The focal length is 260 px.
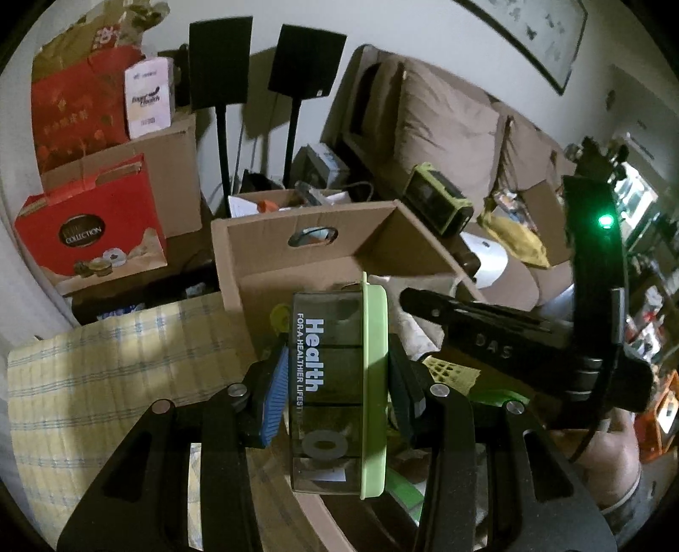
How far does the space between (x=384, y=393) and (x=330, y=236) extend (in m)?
0.246

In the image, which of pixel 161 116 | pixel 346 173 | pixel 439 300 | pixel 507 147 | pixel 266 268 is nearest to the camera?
pixel 439 300

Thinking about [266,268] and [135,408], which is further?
[266,268]

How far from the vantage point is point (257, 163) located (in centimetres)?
90.1

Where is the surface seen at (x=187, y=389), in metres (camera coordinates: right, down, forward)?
(-0.144, 0.111, 0.206)

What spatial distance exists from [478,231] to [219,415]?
99.2cm

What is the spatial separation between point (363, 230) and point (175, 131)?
15.92 inches

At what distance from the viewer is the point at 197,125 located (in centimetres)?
66.5

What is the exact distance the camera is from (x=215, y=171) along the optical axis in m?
0.831

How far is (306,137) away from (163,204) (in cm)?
62.7

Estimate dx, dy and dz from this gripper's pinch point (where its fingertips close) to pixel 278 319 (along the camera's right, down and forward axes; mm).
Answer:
(-54, 6, 105)

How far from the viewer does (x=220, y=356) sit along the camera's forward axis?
0.237 meters

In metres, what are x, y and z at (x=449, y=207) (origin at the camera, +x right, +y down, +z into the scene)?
(0.211, -0.126, 0.452)

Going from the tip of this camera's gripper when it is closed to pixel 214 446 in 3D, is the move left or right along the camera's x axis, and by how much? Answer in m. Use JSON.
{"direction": "left", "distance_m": 0.031}

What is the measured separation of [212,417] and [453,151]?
910mm

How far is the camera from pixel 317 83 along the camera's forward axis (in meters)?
0.588

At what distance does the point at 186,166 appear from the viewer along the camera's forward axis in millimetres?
436

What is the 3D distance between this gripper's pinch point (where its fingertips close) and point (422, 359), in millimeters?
160

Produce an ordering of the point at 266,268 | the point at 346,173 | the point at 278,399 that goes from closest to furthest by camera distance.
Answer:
the point at 278,399 → the point at 266,268 → the point at 346,173

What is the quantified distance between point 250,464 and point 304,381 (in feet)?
0.515

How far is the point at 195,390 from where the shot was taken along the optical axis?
0.683 ft

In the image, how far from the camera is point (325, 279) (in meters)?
0.330

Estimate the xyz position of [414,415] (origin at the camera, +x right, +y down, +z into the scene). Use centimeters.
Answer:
(2.3, 4.2, 6.9)

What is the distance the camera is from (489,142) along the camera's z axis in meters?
0.826

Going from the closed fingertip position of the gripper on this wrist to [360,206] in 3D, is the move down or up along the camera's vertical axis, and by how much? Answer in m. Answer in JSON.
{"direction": "up", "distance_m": 0.116}

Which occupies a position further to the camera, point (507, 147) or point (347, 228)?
point (507, 147)

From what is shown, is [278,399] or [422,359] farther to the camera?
[422,359]
